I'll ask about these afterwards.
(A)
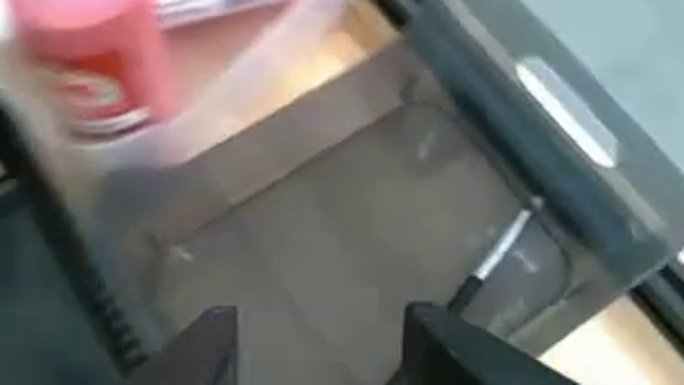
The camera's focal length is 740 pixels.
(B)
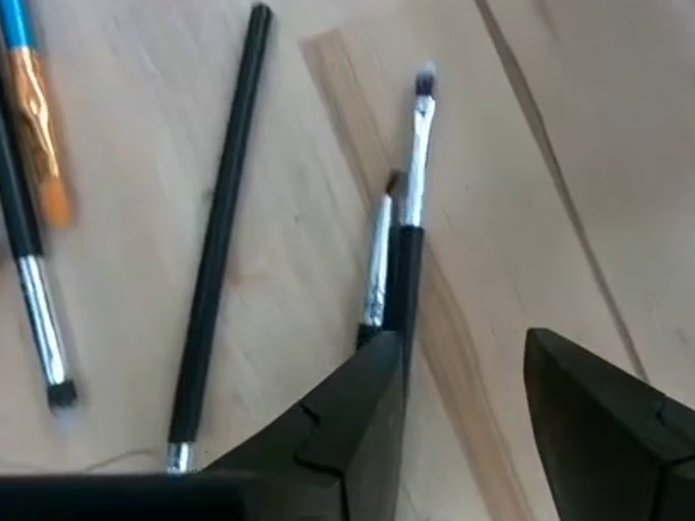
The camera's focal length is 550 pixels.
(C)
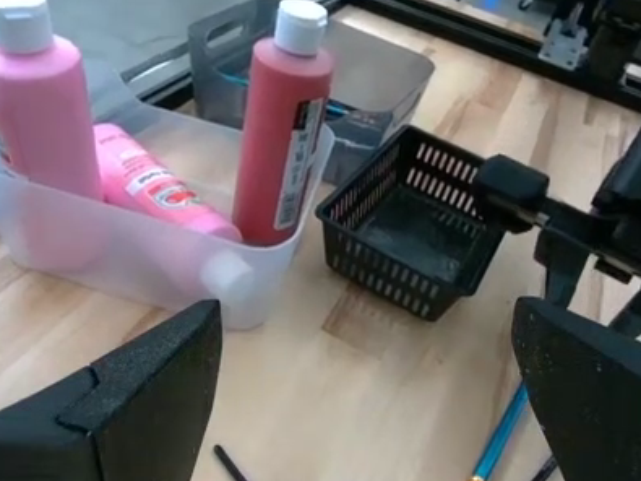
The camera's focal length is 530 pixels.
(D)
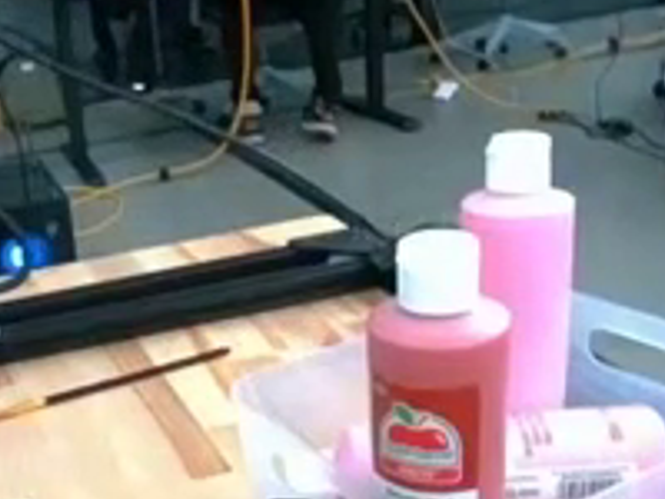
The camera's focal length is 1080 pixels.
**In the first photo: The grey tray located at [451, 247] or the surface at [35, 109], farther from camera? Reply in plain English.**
Farther: the grey tray located at [451, 247]

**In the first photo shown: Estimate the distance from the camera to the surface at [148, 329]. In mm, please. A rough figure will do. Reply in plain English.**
That's 266 mm.

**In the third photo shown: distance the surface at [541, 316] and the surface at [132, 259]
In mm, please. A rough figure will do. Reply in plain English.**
I'd say 250 mm.

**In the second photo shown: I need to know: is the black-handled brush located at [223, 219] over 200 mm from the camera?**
Nope

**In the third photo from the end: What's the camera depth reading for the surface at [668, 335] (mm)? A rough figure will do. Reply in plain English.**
Roughly 118 mm from the viewpoint.

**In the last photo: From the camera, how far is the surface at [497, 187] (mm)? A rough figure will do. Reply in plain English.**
It's 529 mm away.

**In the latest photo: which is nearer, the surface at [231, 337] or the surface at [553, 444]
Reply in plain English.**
Should be the surface at [553, 444].

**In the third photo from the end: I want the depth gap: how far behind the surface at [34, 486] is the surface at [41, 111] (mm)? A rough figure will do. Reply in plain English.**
That's about 106 mm.

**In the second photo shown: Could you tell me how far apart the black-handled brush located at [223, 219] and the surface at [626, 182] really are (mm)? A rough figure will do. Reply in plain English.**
My estimate is 95 mm.

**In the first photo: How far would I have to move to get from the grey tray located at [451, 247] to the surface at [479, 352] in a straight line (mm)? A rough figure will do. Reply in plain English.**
Looks like 264 mm.

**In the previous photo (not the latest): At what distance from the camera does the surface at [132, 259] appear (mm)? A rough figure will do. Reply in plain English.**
Maybe 298 mm.

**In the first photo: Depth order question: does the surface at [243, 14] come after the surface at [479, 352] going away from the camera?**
Yep

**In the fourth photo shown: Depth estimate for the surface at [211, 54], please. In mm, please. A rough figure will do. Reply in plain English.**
Its depth is about 4618 mm.

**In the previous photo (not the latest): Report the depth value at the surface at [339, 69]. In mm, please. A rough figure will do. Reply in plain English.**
The camera is 525 mm from the surface at [339, 69].

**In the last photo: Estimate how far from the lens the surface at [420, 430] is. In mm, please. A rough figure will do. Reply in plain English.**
396 mm from the camera.

